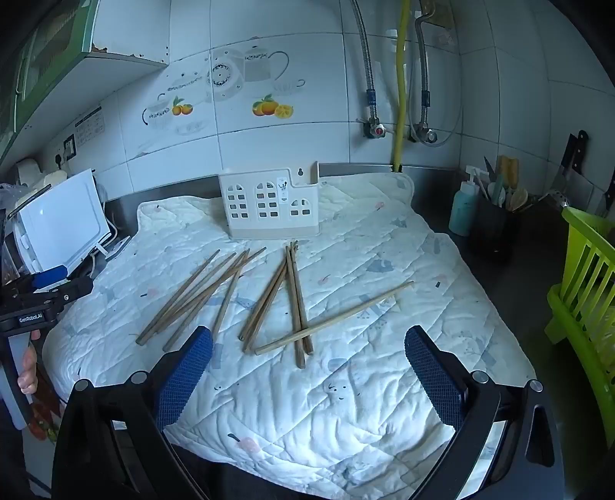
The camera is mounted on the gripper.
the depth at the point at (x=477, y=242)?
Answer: It's 39.8 centimetres away.
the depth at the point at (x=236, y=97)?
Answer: It's 46.0 centimetres away.
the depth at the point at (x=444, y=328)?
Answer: It's 25.0 centimetres away.
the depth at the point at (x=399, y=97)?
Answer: It's 42.9 centimetres away.
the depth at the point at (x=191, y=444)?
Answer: It's 16.4 centimetres away.
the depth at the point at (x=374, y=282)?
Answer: It's 33.6 centimetres away.
